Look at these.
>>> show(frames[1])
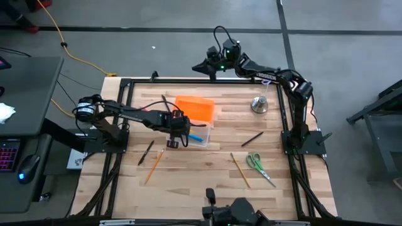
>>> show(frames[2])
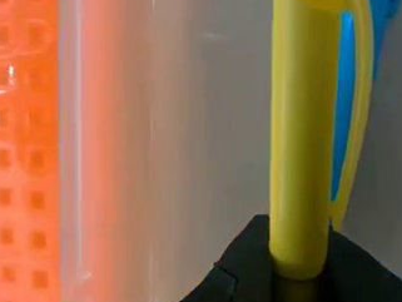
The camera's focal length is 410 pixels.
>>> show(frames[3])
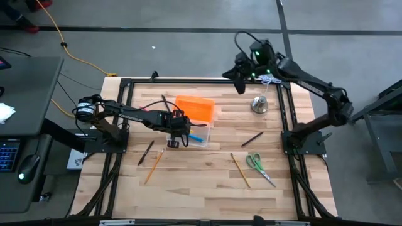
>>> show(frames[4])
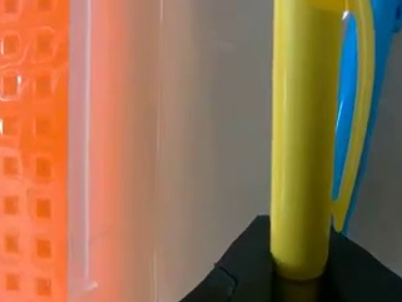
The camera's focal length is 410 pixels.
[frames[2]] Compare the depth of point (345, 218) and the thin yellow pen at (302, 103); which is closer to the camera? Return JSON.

{"estimate": "thin yellow pen at (302, 103)"}

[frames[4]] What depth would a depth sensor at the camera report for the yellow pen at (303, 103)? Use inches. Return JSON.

{"estimate_in": 2.5}

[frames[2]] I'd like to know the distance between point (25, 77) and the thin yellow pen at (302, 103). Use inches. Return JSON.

{"estimate_in": 5.9}

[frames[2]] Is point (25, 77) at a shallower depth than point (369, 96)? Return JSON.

{"estimate": false}

